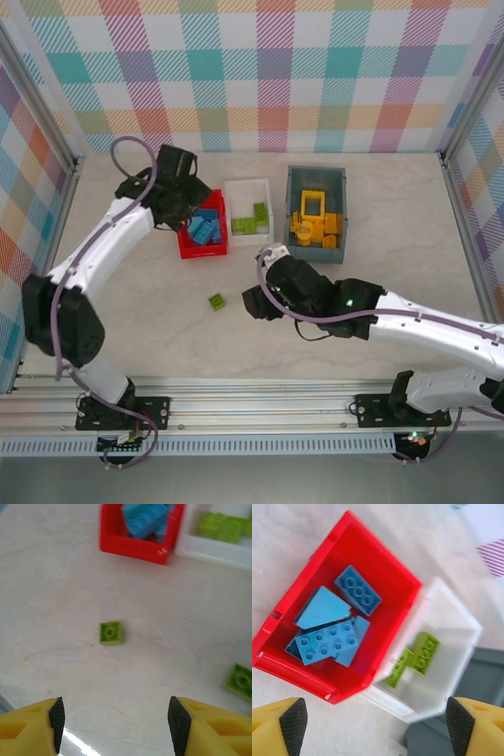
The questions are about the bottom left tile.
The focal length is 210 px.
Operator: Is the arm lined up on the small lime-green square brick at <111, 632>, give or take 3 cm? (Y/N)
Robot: N
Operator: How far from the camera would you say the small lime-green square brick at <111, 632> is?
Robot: approx. 30.6 cm
